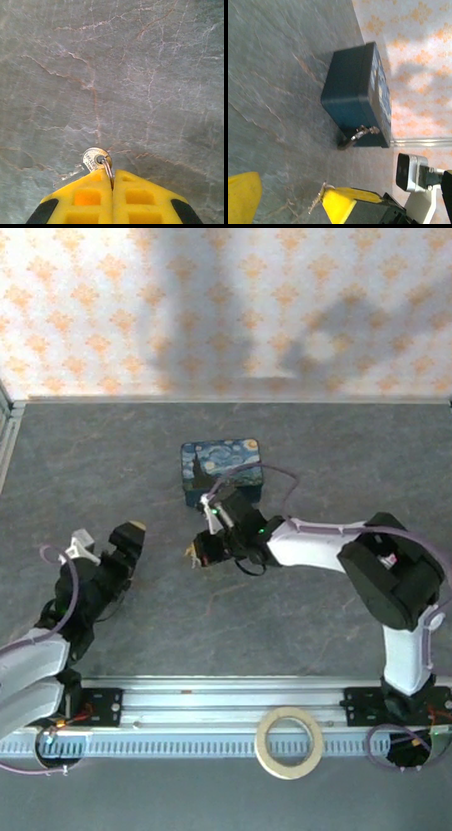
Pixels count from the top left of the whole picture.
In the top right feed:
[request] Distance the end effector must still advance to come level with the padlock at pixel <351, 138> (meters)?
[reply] 0.187 meters
